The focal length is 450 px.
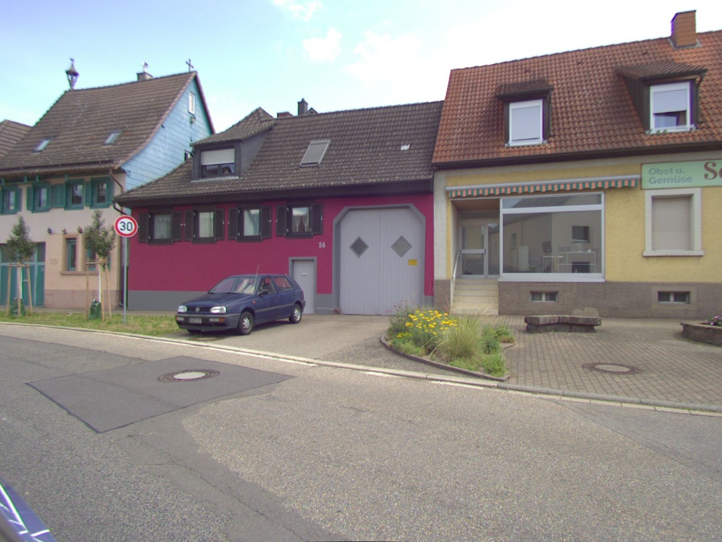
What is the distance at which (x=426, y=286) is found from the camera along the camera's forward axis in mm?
14817

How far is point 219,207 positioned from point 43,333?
741 cm

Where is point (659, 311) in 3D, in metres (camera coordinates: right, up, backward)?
(8.32, -1.10, -12.54)

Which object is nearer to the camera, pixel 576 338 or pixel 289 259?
pixel 576 338

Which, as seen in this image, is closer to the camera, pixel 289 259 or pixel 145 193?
pixel 289 259

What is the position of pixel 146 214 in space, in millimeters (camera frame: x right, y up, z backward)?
(-8801, 2235, -18447)

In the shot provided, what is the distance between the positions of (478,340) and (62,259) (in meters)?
19.9

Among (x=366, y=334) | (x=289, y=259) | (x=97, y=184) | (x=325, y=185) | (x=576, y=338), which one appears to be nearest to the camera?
(x=576, y=338)

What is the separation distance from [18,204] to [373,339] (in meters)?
20.4

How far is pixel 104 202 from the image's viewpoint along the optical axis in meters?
19.9

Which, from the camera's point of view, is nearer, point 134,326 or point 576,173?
point 134,326

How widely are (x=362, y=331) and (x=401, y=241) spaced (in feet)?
16.3

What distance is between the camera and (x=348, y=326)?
1225 centimetres

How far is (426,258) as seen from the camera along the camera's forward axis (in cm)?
1485

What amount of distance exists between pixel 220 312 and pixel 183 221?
905cm

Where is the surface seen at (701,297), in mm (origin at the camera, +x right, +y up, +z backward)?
(9276, -706, -12251)

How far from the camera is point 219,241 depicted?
17.4m

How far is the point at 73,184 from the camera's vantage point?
2027 centimetres

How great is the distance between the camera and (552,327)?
10.3 m

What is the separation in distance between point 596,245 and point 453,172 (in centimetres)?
620

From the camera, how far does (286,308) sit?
12391 millimetres

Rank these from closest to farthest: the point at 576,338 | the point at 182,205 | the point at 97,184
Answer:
1. the point at 576,338
2. the point at 182,205
3. the point at 97,184

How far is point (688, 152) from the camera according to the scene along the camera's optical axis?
40.8 ft
